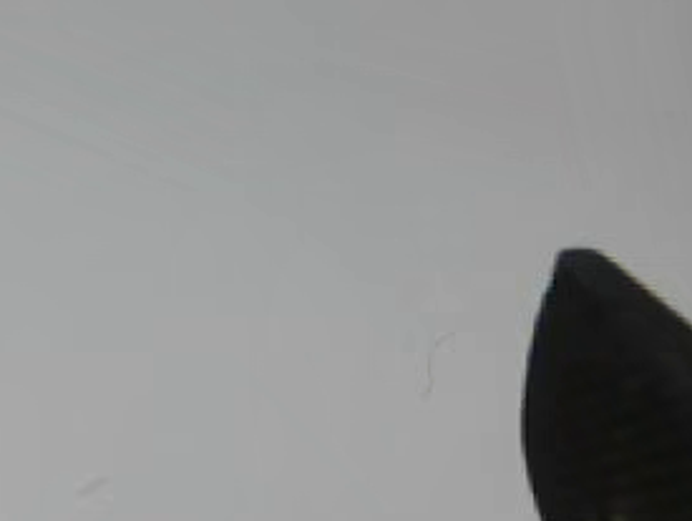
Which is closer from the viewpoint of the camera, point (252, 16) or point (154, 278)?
point (154, 278)

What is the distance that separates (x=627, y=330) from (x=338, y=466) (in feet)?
0.775

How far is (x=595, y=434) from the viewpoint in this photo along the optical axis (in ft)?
0.362

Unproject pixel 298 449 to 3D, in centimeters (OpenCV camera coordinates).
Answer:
(-1.3, 5.0, 33.7)

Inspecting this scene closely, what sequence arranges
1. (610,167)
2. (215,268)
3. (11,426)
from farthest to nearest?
(610,167) → (215,268) → (11,426)

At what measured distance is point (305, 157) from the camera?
38.5cm

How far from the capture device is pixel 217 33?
1.338ft

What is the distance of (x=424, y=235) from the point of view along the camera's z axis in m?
0.376

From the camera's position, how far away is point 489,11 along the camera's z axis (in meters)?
0.426

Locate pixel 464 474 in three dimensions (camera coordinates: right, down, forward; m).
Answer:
(0.031, 0.055, 0.339)

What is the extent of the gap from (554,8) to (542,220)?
8.9 centimetres

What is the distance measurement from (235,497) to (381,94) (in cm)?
14.2

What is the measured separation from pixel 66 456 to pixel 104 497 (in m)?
0.015

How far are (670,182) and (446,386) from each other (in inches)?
4.13

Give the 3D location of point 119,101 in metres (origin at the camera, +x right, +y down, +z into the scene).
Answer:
(-0.072, -0.050, 0.388)

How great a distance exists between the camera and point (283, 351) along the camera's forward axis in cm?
35.1

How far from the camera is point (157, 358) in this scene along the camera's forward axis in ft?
1.130

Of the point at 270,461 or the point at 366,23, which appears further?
the point at 366,23

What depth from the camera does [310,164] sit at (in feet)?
1.261

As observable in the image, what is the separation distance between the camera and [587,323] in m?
0.110

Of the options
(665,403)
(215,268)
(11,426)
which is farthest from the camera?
(215,268)

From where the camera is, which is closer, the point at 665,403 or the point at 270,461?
the point at 665,403
